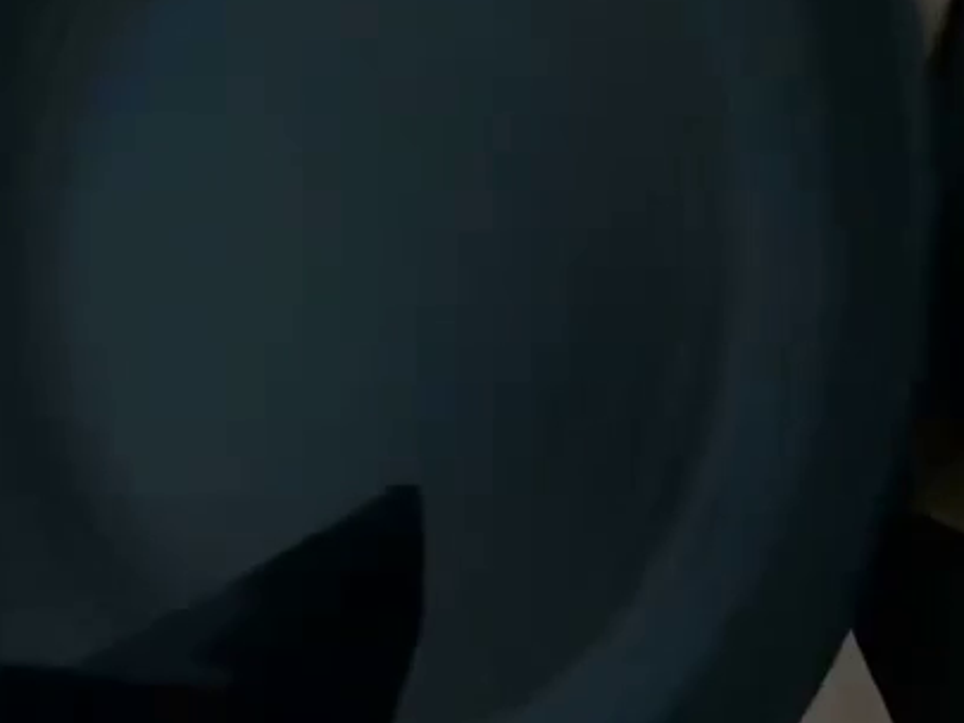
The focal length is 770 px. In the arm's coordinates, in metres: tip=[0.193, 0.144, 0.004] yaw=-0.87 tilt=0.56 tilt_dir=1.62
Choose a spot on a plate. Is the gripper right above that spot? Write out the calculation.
Plate: pixel (403, 272)
Going straight down, the gripper lands at: (678, 517)
Offset right in the image ≈ -0.053 m
Offset up in the image ≈ 0.042 m
Image right, in the arm's axes = (cos(yaw), sin(yaw)) = (cos(-0.87), sin(-0.87)) = (0.645, -0.764)
Image up, in the arm's axes = (-sin(yaw), cos(yaw)) = (0.764, 0.645)
Move = offset right × image right + offset up × image up = -0.053 × (0.645, -0.764) + 0.042 × (0.764, 0.645) = (-0.002, 0.068) m
Goal = tip + move = (0.193, 0.144) + (-0.002, 0.068) = (0.191, 0.212) m
Length of the move = √((-0.002)² + 0.068²) = 0.068 m
Lined up (within 0.02 m)? 0.068 ≥ 0.02, so no
